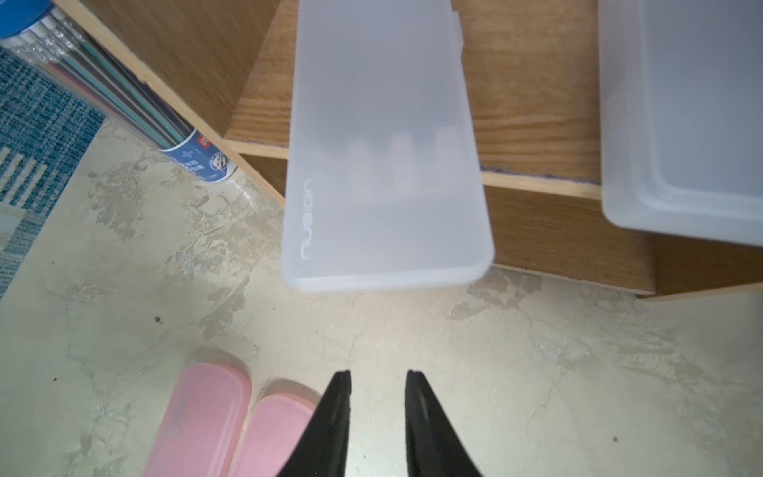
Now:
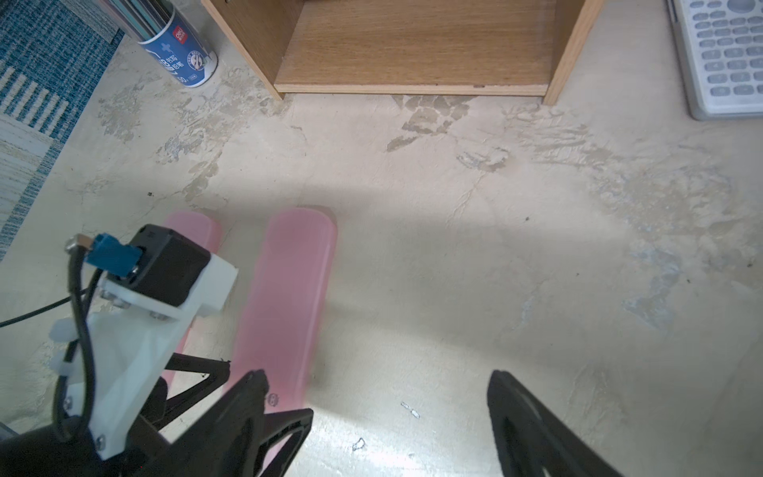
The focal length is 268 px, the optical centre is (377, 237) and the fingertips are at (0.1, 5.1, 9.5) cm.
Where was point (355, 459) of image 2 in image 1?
out of view
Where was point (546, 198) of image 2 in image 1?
[634, 416]
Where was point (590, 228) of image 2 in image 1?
[685, 463]
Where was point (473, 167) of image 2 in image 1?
[550, 360]
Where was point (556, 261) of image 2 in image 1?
out of view
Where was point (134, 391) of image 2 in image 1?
out of view
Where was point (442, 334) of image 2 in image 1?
out of view
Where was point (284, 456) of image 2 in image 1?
out of view
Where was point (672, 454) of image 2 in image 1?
out of view
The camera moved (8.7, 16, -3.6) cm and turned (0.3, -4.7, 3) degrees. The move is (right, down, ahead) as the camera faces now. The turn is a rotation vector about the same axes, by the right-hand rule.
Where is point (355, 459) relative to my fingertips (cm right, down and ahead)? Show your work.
In image 1: out of view, so can't triangulate
Estimated depth ≈ 21.6 cm
Right of the camera ≈ -1.8 cm
Down from the camera ≈ 16.7 cm
Offset = (right, down, depth) - fingertips = (-1.8, 16.7, 21.6) - (0.1, 5.1, 9.5) = (-1.9, 11.6, 12.1) cm
Between the fingers? no
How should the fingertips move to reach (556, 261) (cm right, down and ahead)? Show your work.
In image 1: out of view, so can't triangulate
Estimated depth ≈ 22.2 cm
Right of the camera = (x - centre x) × depth / focal length = (556 - 377) × 22.2 / 268 = 14.8 cm
Down from the camera = (y - centre y) × depth / focal length = (261 - 237) × 22.2 / 268 = 2.0 cm
Offset = (right, down, depth) - fingertips = (14.8, 2.0, 22.2) - (0.1, 5.1, 9.5) = (14.7, -3.1, 12.7) cm
Between the fingers? no
